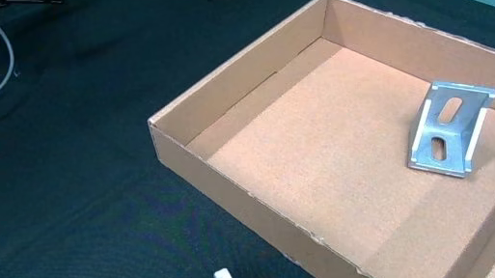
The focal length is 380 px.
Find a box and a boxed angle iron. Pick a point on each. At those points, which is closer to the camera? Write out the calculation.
Box: at (288, 238), depth ≈ 20.8 cm
Boxed angle iron: at (448, 132), depth ≈ 25.6 cm
Compare the depths: 20.8 < 25.6
Closer: box
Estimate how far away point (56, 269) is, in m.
0.234
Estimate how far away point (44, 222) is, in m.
0.255
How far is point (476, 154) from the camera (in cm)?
25.4
